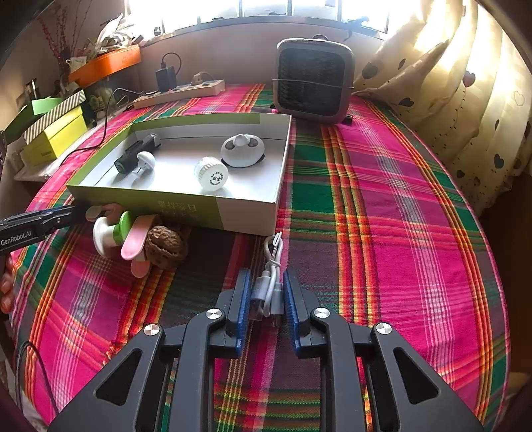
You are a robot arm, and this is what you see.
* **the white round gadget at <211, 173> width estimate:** 3.1cm
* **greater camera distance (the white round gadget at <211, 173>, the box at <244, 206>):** the white round gadget
